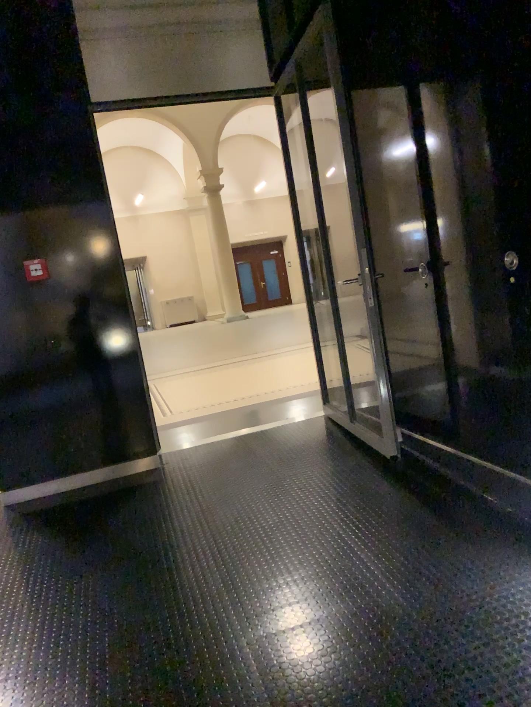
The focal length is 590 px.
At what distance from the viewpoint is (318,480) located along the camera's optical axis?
341 cm

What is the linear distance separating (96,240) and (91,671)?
259cm

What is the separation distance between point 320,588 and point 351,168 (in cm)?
211

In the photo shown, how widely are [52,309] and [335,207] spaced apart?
2063mm

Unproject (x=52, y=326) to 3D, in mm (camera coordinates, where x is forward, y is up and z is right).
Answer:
(3828, 129, -1377)

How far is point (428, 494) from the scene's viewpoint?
10.0 feet

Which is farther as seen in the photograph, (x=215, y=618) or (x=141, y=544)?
(x=141, y=544)

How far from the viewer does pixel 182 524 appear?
10.1 ft

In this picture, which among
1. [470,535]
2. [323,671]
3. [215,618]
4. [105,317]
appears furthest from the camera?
[105,317]

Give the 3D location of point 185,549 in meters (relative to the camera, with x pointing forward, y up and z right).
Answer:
(2.83, -0.98, -0.38)

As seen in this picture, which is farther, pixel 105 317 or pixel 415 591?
pixel 105 317

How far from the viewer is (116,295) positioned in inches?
155

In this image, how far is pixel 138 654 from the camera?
7.04 ft

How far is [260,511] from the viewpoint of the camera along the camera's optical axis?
313 centimetres

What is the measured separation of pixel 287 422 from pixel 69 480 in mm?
1706

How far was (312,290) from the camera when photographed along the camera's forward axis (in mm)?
4465

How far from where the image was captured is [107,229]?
3881 mm

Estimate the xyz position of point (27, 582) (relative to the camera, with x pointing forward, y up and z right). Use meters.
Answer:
(2.75, -1.11, -1.11)

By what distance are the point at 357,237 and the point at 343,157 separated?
0.44m

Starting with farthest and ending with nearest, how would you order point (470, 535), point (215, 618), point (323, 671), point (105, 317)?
point (105, 317), point (470, 535), point (215, 618), point (323, 671)

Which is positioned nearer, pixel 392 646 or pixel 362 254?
pixel 392 646

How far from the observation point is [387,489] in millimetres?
3180

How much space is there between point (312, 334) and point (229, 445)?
1094 millimetres
